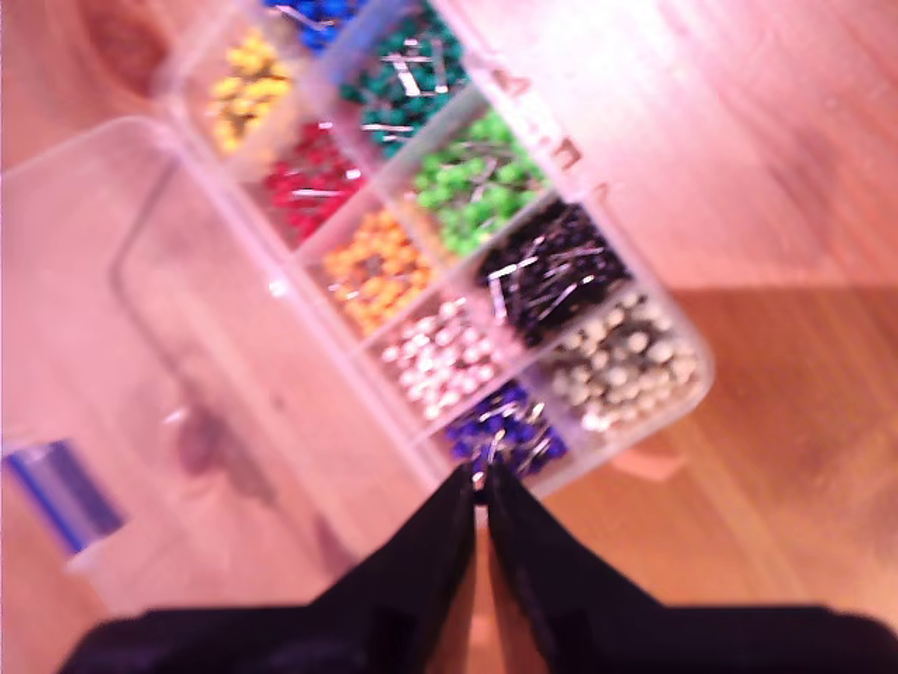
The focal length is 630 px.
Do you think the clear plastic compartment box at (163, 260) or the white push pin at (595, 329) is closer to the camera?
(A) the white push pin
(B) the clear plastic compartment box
A

